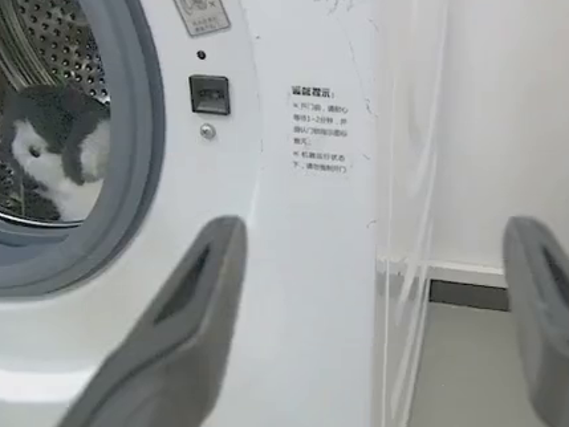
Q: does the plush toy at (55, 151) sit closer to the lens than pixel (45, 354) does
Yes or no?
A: No.
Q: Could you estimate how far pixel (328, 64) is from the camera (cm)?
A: The range from the camera to pixel (328, 64) is 32.3 centimetres.
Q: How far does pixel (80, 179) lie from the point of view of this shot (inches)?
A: Along the camera's viewing axis, pixel (80, 179) is 22.9 inches out.
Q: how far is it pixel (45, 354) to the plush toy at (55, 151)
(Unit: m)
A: The 3D distance between pixel (45, 354) and the plush toy at (55, 151) comes to 0.191 metres.
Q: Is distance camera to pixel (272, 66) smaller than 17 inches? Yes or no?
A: Yes.
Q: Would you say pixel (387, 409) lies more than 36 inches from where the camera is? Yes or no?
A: No.
